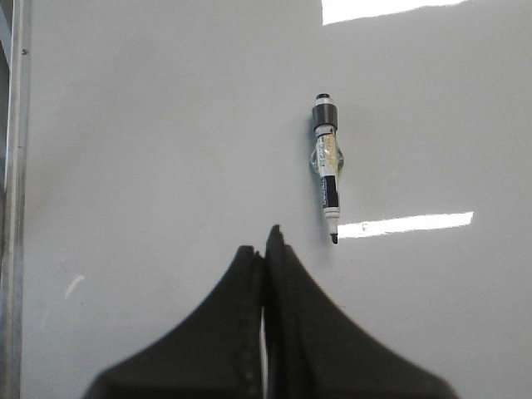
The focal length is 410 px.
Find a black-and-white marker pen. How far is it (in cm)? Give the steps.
Location: (327, 167)
Edge pixels: (327, 94), (327, 226)
Size in the image = 226 - 94 = 132 px
Physical size ≈ 12.0 cm
Distance from the camera = focal length × physical size / size in the image = 410 × 12.0 / 132 = 37.3 cm
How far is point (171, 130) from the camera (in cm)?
40.5
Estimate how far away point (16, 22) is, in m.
0.442
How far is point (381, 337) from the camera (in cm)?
34.6
